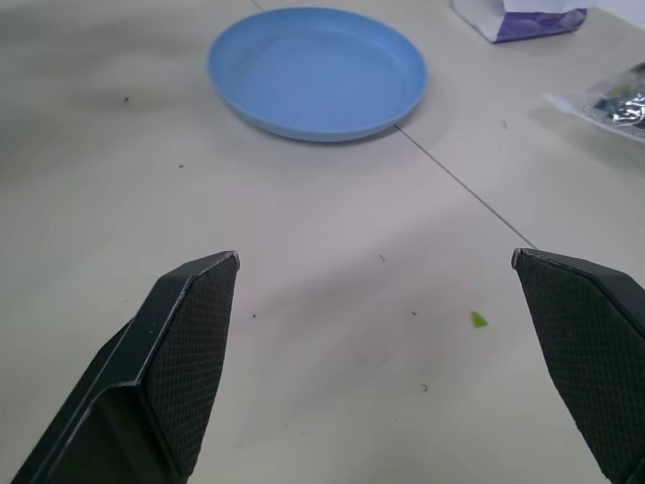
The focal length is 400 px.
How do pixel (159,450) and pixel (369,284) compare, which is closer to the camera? pixel (159,450)
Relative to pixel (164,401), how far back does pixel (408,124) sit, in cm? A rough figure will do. around 31 cm
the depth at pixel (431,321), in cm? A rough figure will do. around 25 cm
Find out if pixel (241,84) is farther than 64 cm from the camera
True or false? false
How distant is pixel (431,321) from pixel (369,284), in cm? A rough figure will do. around 4 cm
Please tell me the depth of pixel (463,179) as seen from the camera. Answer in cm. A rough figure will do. around 33 cm
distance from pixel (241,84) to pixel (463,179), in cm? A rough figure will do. around 22 cm
